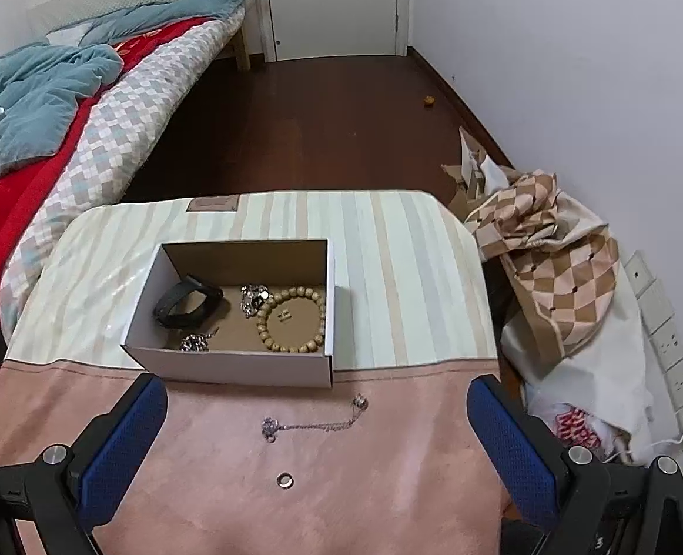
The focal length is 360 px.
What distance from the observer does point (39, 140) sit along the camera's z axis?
0.513 meters

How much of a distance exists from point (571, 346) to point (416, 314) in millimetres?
457

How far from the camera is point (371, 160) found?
1.314m

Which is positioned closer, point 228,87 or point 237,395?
point 237,395

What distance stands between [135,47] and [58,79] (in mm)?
617

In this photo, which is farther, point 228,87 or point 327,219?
point 228,87

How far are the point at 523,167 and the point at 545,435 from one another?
125.2 cm

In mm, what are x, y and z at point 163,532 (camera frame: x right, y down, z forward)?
(-151, 226, 230)

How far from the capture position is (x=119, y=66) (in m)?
0.773

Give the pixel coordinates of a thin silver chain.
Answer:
[271, 429]

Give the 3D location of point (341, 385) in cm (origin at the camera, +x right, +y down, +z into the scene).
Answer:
(0.0, 10.0, 32.6)

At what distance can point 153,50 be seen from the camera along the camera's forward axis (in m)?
0.993

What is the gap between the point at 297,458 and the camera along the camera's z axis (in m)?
0.282

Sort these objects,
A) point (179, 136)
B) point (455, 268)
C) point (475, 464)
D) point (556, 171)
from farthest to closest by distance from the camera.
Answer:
1. point (179, 136)
2. point (556, 171)
3. point (455, 268)
4. point (475, 464)

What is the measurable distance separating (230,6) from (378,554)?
2016mm

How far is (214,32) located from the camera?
1185mm

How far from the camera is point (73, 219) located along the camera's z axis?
487 millimetres

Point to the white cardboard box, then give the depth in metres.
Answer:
(233,364), 0.282 metres

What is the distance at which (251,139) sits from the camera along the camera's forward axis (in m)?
1.429
